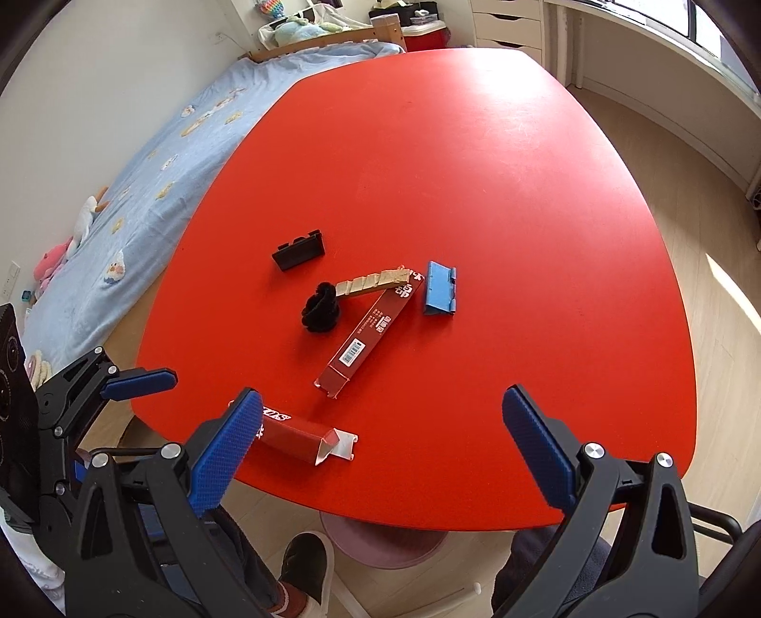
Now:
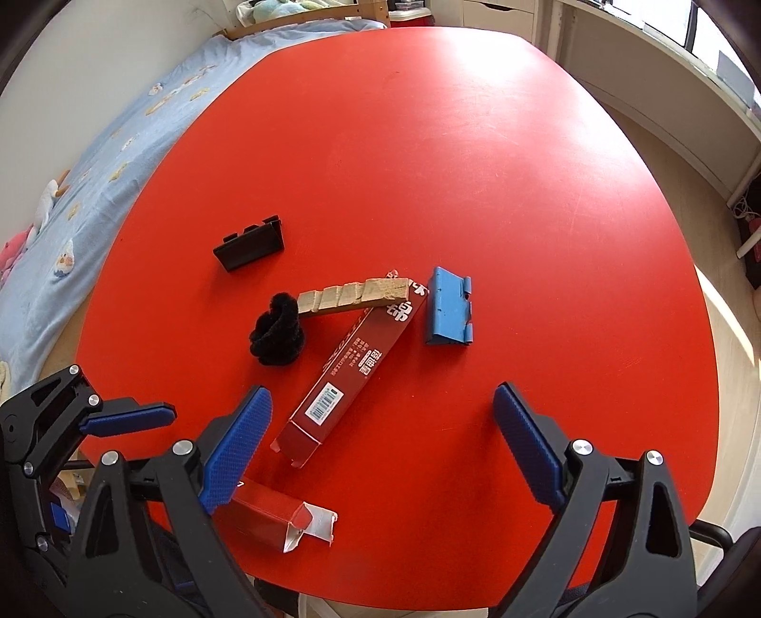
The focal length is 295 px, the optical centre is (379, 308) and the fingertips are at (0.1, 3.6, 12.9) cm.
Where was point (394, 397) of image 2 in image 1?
[400, 349]
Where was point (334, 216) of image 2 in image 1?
[361, 228]
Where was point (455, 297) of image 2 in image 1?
[444, 282]
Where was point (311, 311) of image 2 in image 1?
[344, 294]
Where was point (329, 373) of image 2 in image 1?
[356, 332]
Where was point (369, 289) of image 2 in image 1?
[383, 277]
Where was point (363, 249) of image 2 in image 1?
[382, 251]
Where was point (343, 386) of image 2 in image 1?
[365, 340]
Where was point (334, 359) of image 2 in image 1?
[359, 323]
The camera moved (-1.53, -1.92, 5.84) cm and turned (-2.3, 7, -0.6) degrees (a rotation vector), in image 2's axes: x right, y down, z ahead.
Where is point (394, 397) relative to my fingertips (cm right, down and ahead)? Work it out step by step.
Same point in image 1: (400, 349)
Lens distortion: small
With the camera's turn undone = (400, 349) rotated by (2.3, -7, 0.6) degrees = (364, 337)
Shift in y = 337 - 397 = -60 px
Pixels from centre = 337 - 308 = 29 px
Depth = (focal length × move down - pixels from centre × move ahead) / shift = (295 × (-1.92) - 29 × 5.84) / (-60) = (-566.4 - 169.36) / (-60) = -735.76 / (-60) = 12.3 cm
Right of the camera = (x - centre x) × depth / focal length = (394 - 379) × 12.3 / 295 = 0.6 cm
Down from the camera = (y - centre y) × depth / focal length = (397 - 308) × 12.3 / 295 = 3.7 cm
From the fingertips = (right, down, depth) - fingertips = (0.6, 3.7, 12.3) - (0.1, 3.6, 12.9) = (0.5, 0.1, -0.6) cm
Would the fingertips close on that exact spot? yes
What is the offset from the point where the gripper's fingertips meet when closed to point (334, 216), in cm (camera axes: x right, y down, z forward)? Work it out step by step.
Same point in image 1: (361, 228)
Lens distortion: small
With the camera's turn undone = (361, 228) rotated by (2.3, -7, 0.6) degrees = (325, 213)
Shift in x = 325 - 334 = -9 px, too small to triangulate
Depth ≈ 16.8 cm
Right of the camera ≈ -2.7 cm
Down from the camera ≈ -5.5 cm
From the fingertips = (right, down, depth) - fingertips = (-2.7, -5.5, 16.8) - (0.1, 3.6, 12.9) = (-2.8, -9.1, 3.9) cm
Would the fingertips close on that exact spot? no
